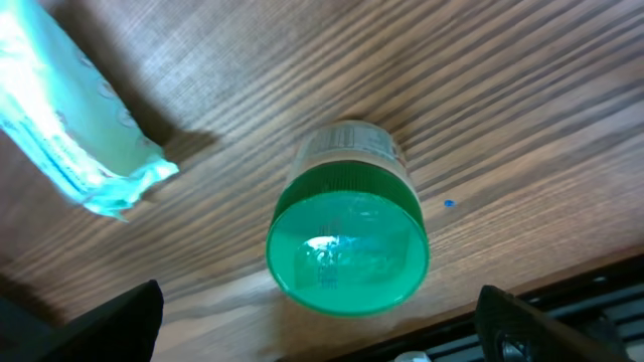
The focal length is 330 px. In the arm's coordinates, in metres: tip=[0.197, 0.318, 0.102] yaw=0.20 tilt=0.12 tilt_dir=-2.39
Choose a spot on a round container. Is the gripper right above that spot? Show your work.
Round container: pixel (347, 246)
Where the gripper would land: (328, 231)
Offset right in the image ≈ 0.008 m
Offset up in the image ≈ -0.006 m
Image right, in the arm's axes = (cos(yaw), sin(yaw)) = (cos(0.20), sin(0.20)) = (0.980, 0.199)
Image up, in the arm's axes = (-sin(yaw), cos(yaw)) = (-0.199, 0.980)
Move = offset right · image right + offset up · image up = 0.008 · (0.980, 0.199) + (-0.006) · (-0.199, 0.980) = (0.009, -0.004) m
Target = tip + move = (0.197, 0.318) + (0.009, -0.004) = (0.206, 0.314) m
Distance to move = √(0.009² + (-0.004)²) = 0.010 m
Lined up (within 0.02 m)? 0.010 < 0.02, so yes
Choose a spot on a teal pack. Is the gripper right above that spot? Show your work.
Teal pack: pixel (67, 122)
Where the gripper would land: (328, 231)
Offset right in the image ≈ -0.138 m
Offset up in the image ≈ 0.024 m
Image right, in the arm's axes = (cos(yaw), sin(yaw)) = (cos(0.20), sin(0.20)) = (0.980, 0.199)
Image up, in the arm's axes = (-sin(yaw), cos(yaw)) = (-0.199, 0.980)
Move = offset right · image right + offset up · image up = -0.138 · (0.980, 0.199) + 0.024 · (-0.199, 0.980) = (-0.140, -0.004) m
Target = tip + move = (0.197, 0.318) + (-0.140, -0.004) = (0.057, 0.314) m
Distance to move = √((-0.140)² + (-0.004)²) = 0.140 m
Lined up (within 0.02 m)? 0.140 ≥ 0.02, so no
